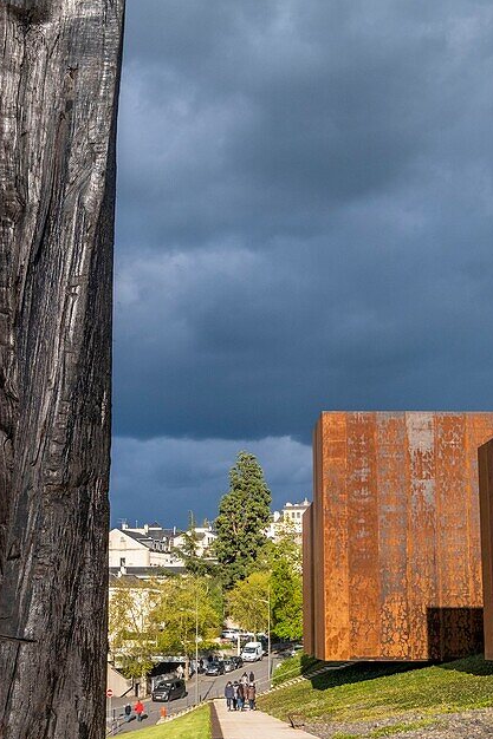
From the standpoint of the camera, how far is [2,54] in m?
5.36

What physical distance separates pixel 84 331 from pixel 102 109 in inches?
47.1

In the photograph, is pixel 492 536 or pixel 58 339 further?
pixel 492 536

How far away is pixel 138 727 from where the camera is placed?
38856 mm

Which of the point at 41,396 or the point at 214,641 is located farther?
the point at 214,641

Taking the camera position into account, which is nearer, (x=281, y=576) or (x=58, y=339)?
(x=58, y=339)

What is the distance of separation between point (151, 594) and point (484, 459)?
42296 millimetres

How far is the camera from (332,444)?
31.4 metres

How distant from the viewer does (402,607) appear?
30834 mm

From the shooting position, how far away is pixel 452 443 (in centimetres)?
3234

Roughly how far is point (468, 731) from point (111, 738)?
1879cm

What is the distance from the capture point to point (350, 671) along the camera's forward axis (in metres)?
41.0

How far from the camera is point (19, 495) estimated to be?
4.91m

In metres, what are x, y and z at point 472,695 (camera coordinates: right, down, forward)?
(4.90, 7.11, 22.07)

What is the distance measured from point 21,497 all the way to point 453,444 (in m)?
28.6

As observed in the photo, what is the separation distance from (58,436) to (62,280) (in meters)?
0.80

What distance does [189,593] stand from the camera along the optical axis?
66.7 metres

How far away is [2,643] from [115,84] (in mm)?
2908

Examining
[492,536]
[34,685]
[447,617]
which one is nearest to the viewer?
[34,685]

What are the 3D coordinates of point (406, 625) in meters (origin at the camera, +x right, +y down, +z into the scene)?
(4.84, 7.78, 30.79)

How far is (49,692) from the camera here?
15.3 ft

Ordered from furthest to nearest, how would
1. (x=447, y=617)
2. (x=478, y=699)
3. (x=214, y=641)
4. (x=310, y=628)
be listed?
(x=214, y=641) → (x=310, y=628) → (x=447, y=617) → (x=478, y=699)

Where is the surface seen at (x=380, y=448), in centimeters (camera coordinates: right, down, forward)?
(418, 247, 3173)
